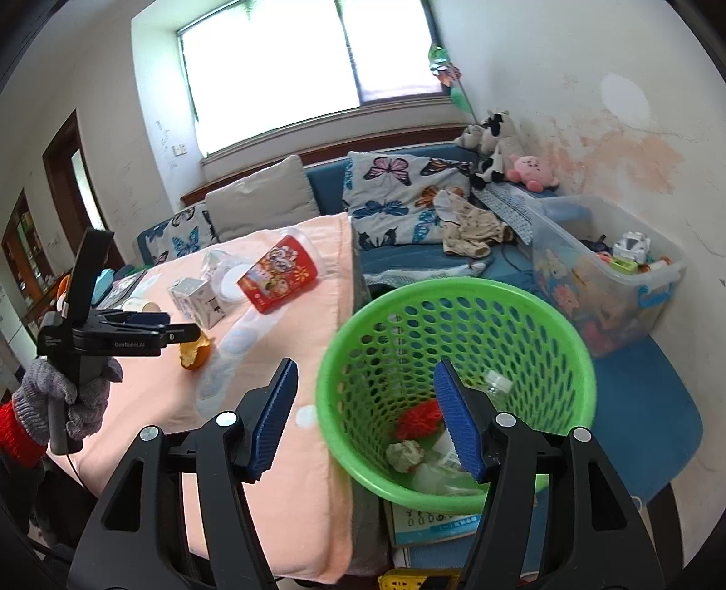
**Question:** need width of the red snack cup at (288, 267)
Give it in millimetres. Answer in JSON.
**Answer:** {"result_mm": 70}

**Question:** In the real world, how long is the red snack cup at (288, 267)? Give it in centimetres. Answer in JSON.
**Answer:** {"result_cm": 11.3}

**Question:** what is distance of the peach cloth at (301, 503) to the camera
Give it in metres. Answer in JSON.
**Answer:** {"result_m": 0.162}

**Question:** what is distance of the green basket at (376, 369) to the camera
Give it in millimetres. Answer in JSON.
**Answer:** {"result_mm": 339}

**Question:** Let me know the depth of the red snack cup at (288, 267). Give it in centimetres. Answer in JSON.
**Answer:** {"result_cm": 37.1}

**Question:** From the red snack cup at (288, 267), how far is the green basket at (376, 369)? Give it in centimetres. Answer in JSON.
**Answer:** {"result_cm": 17.8}

